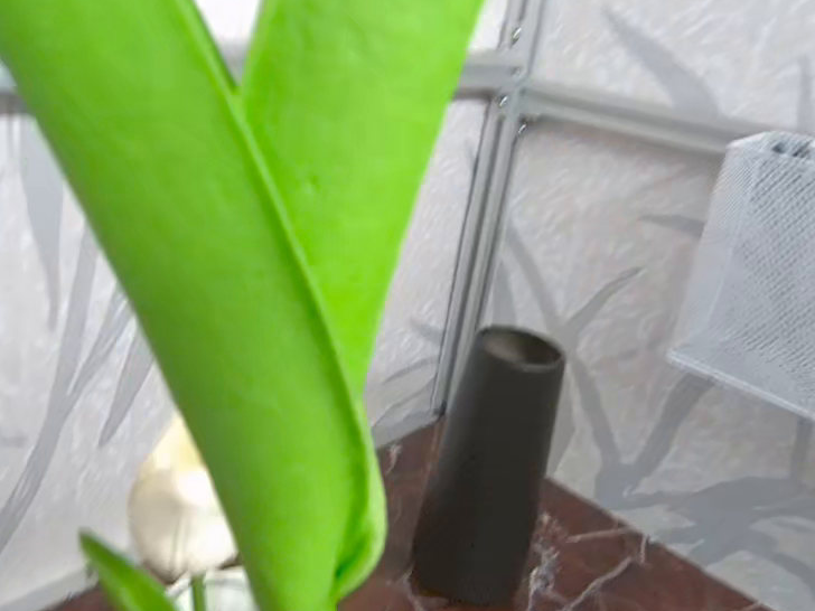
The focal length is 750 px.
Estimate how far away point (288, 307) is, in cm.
6.7
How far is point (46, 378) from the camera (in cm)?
57.2
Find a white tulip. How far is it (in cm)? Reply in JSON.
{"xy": [183, 535], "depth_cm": 19.6}
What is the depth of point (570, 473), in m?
0.88
